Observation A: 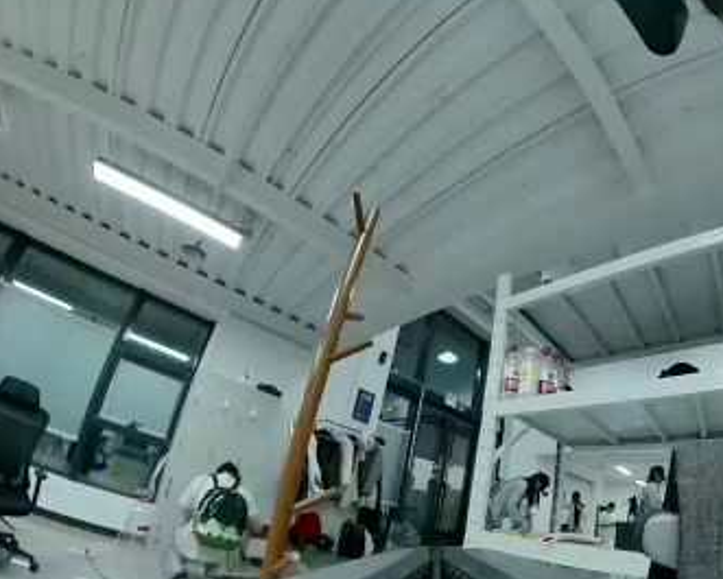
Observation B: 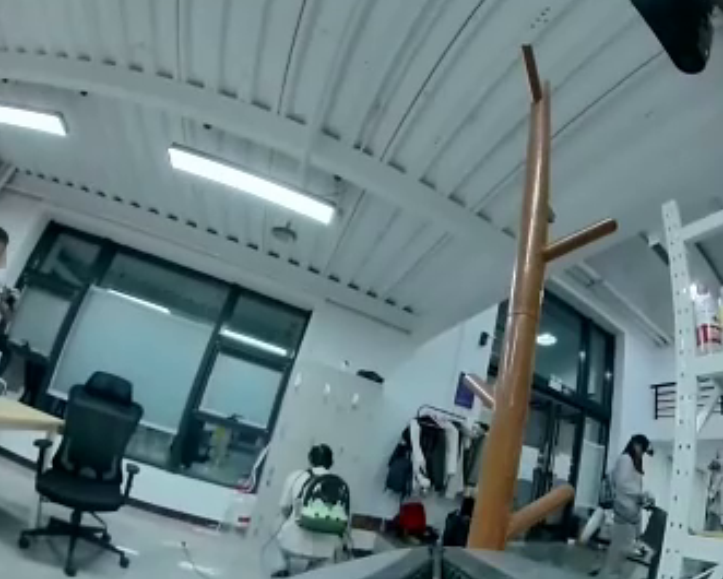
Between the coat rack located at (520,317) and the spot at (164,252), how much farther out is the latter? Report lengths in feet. The spot at (164,252) sits 11.5 feet further back.
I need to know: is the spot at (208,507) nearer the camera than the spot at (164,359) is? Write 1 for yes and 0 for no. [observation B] 1
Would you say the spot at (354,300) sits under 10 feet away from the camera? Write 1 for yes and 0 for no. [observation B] 0
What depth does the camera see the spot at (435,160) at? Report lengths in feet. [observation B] Approximately 7.2 feet.
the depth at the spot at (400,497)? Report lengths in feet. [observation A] The spot at (400,497) sits about 13.3 feet away.
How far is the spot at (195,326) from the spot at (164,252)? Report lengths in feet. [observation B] ~3.0 feet
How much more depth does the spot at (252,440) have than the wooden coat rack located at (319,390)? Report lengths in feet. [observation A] Something like 8.3 feet.
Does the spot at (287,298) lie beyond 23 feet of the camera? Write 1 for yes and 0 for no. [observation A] 0
